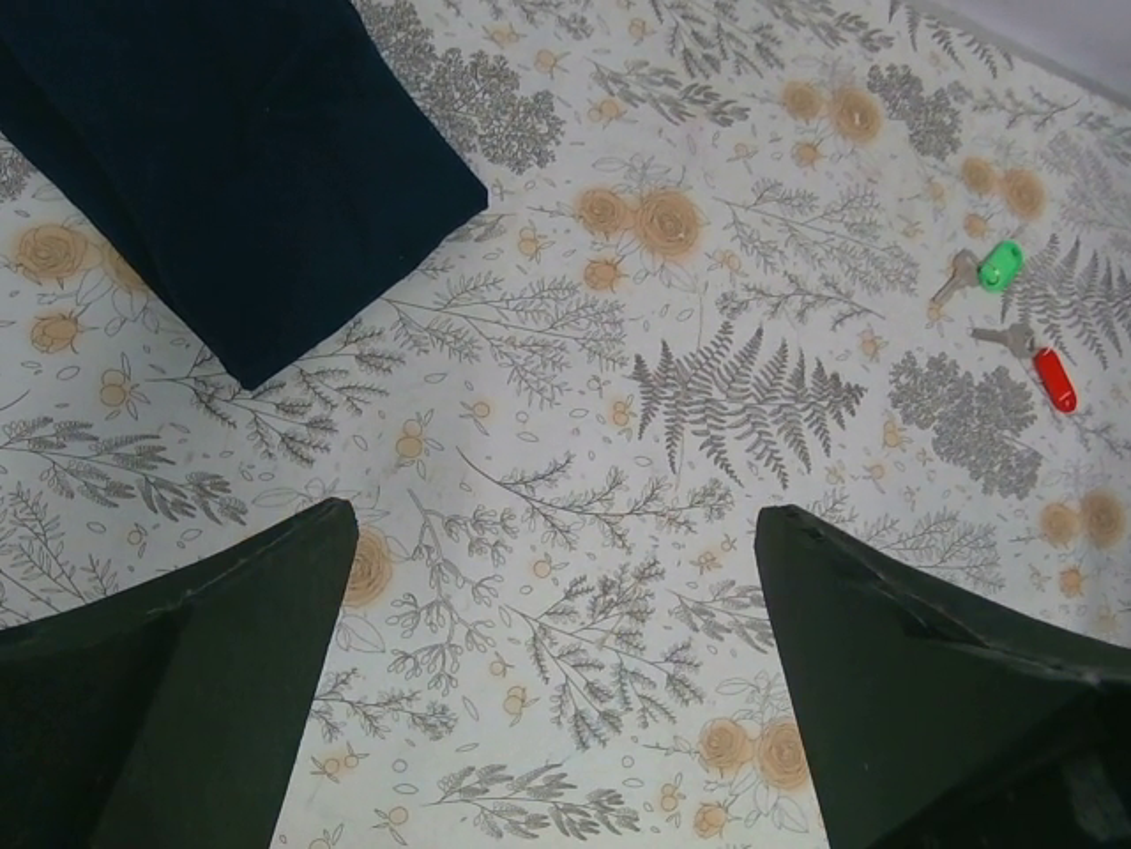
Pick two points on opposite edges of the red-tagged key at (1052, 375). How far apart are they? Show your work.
Real span: about 4.8 cm
Endpoints: (1039, 349), (1070, 411)
Apparent span = sqrt((1070 - 1039)^2 + (411 - 349)^2) = 69 px
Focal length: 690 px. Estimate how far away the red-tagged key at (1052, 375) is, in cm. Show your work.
Depth = focal length * real span / apparent span = 690 * 4.8 / 69 = 48.0 cm
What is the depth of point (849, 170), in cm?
45.7
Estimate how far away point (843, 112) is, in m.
0.463
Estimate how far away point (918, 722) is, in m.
0.085
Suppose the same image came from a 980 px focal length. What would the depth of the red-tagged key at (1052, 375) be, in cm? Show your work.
Depth = focal length * real span / apparent span = 980 * 4.8 / 69 = 68.2 cm
